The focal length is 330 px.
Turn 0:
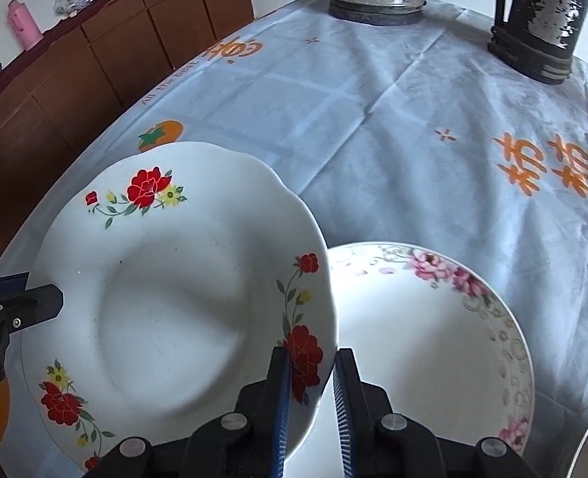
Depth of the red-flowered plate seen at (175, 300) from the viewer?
161 millimeters.

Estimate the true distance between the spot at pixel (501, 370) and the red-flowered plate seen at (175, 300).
185 millimeters.

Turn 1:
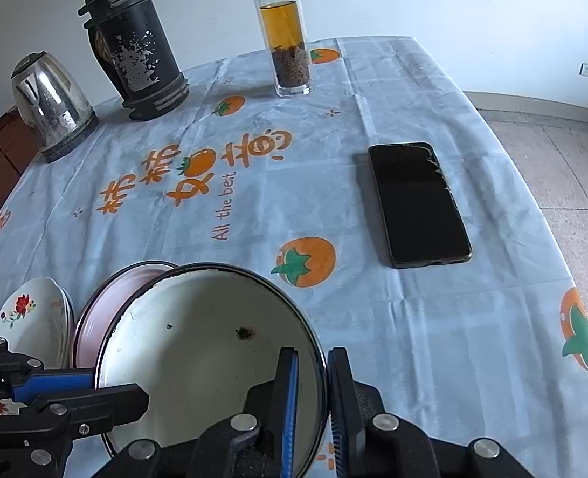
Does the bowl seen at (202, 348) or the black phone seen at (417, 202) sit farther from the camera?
The black phone.

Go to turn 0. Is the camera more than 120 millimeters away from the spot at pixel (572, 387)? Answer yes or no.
Yes.

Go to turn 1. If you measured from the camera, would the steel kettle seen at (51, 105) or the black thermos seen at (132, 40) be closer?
The black thermos.

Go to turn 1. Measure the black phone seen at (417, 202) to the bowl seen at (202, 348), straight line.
240 millimeters.

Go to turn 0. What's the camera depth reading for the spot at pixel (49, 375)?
131 millimeters.

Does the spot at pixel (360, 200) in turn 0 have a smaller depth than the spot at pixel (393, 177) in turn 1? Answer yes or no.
Yes.

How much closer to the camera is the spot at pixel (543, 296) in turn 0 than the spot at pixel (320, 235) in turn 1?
118 millimeters.

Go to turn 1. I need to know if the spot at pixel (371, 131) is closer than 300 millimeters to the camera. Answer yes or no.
No.

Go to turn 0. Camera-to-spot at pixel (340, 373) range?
100 millimeters.

